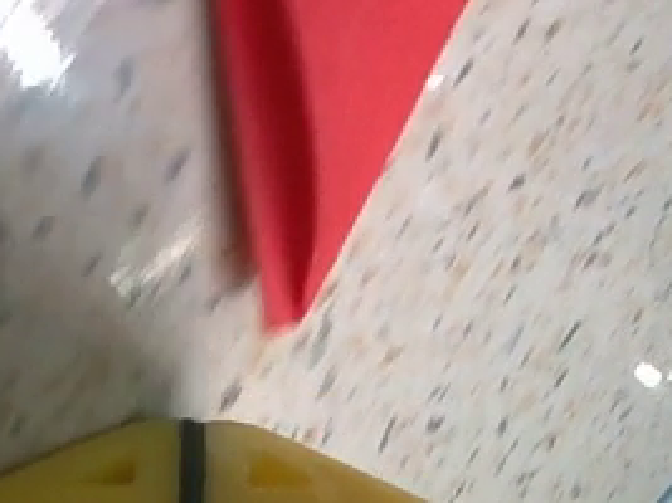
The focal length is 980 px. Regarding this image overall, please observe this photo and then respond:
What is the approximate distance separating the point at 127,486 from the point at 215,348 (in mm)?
19

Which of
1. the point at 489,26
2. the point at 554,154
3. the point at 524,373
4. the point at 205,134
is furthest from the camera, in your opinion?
the point at 524,373

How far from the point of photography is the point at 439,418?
14.1 cm

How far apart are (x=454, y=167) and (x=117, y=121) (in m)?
0.050

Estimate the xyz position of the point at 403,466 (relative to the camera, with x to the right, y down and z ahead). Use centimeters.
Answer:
(0.8, 2.8, 13.9)

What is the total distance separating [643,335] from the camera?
0.190 m

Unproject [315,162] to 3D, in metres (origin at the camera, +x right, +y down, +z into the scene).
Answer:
(-0.002, -0.008, 0.089)

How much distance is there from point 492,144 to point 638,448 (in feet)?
0.420

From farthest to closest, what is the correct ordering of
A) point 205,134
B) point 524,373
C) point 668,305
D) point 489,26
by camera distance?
point 668,305 → point 524,373 → point 489,26 → point 205,134

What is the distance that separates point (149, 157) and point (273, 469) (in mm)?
27

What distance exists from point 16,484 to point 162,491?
0.46 inches

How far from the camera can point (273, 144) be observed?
0.083m

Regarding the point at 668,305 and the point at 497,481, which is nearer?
the point at 497,481

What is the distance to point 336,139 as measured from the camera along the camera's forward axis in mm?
90

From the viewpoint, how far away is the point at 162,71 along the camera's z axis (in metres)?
0.073

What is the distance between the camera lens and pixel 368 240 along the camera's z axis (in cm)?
10.6

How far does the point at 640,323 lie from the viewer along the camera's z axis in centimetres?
18.7

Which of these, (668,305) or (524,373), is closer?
(524,373)

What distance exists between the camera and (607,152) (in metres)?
0.142

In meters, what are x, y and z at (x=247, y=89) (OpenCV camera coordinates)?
(-0.007, -0.013, 0.078)

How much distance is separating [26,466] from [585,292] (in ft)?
0.330

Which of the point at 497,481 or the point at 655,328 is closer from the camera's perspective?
the point at 497,481

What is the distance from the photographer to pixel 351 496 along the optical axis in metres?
0.078
